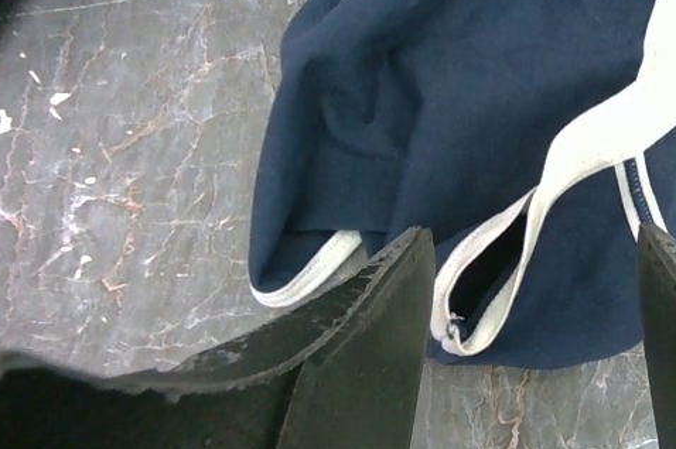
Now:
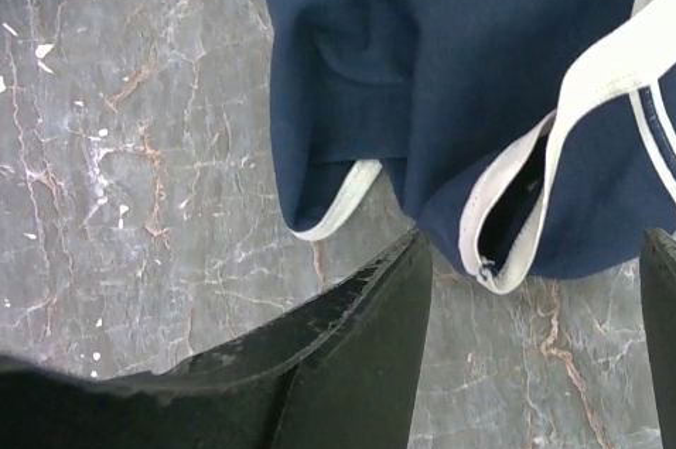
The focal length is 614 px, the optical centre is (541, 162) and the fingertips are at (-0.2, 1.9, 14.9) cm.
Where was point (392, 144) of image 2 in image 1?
[375, 217]
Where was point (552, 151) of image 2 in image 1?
[534, 216]
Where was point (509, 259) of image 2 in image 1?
[480, 323]
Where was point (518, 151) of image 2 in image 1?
[501, 218]
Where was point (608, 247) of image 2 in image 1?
[584, 335]
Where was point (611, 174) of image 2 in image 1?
[592, 253]
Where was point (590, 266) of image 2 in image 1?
[563, 356]
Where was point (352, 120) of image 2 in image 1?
[340, 189]
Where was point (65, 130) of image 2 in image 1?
[53, 174]
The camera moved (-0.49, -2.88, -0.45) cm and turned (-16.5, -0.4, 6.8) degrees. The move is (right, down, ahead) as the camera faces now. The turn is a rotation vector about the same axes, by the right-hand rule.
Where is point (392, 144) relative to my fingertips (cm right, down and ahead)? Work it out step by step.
In image 1: (375, 217)
Lens distortion: small
With the camera's turn undone = (375, 217) rotated by (16.5, 0.4, -6.8) degrees = (375, 58)
Disparity in y = 58 − 144 = -86 px
Pixels from centre = 58 − 162 = -104 px
Depth = (focal length × move down − pixels from centre × move ahead) / disparity = (614 × (-2.88) − (-104) × (-0.45)) / (-86) = (-1768.32 − 46.8) / (-86) = -1815.12 / (-86) = 21.1 cm
Right of the camera = (x − centre x) × depth / focal length = (392 − 541) × 21.1 / 614 = -5.1 cm
Down from the camera = (y − centre y) × depth / focal length = (144 − 162) × 21.1 / 614 = -0.6 cm
Offset = (right, down, depth) − fingertips = (-5.1, -0.6, 21.1) − (-0.2, 1.9, 14.9) = (-4.9, -2.5, 6.2) cm
Between the fingers? no
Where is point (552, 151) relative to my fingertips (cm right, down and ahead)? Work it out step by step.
In image 1: (534, 216)
Lens distortion: small
With the camera's turn undone = (534, 216) rotated by (16.5, 0.4, -6.8) degrees = (534, 38)
Disparity in y = 38 − 151 = -113 px
Pixels from centre = 38 − 162 = -124 px
Depth = (focal length × move down − pixels from centre × move ahead) / disparity = (614 × (-2.88) − (-124) × (-0.45)) / (-113) = (-1768.32 − 55.8) / (-113) = -1824.12 / (-113) = 16.1 cm
Right of the camera = (x − centre x) × depth / focal length = (552 − 541) × 16.1 / 614 = 0.3 cm
Down from the camera = (y − centre y) × depth / focal length = (151 − 162) × 16.1 / 614 = -0.3 cm
Offset = (right, down, depth) − fingertips = (0.3, -0.3, 16.1) − (-0.2, 1.9, 14.9) = (0.5, -2.2, 1.2) cm
Between the fingers? no
